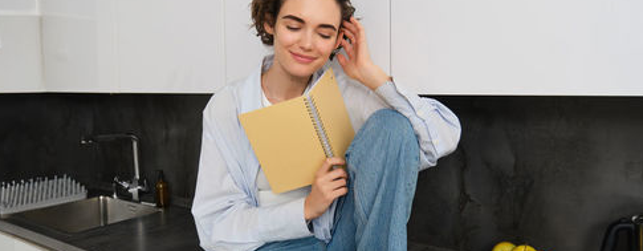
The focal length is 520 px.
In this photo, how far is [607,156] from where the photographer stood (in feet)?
4.02

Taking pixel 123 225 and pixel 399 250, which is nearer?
pixel 399 250

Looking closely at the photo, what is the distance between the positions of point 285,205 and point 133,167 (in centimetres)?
152

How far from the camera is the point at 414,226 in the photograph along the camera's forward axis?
1.57 m

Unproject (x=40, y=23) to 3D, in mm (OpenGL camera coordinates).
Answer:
(-1098, 400, -2079)

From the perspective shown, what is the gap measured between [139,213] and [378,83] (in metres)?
1.52

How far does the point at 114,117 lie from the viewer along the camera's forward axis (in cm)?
248

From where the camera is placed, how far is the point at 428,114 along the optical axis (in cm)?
107

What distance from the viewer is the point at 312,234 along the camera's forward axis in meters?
1.15

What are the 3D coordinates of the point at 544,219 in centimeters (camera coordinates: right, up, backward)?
(57, -24, -133)

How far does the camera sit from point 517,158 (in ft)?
4.45

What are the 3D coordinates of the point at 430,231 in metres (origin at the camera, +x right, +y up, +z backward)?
(0.32, -0.31, -1.54)

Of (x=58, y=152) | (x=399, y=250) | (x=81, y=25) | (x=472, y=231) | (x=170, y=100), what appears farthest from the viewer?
(x=58, y=152)

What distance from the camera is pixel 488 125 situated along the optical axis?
1393 mm

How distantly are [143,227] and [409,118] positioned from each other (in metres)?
1.23

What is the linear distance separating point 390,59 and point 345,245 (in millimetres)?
413

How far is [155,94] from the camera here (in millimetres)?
2279

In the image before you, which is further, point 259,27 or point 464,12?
point 259,27

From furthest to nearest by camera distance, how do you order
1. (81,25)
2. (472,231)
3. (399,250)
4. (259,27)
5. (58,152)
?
(58,152) → (81,25) → (472,231) → (259,27) → (399,250)

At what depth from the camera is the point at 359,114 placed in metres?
1.21

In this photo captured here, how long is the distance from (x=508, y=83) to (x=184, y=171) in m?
1.56

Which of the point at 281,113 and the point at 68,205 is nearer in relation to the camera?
the point at 281,113

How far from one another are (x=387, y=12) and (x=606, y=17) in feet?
1.43
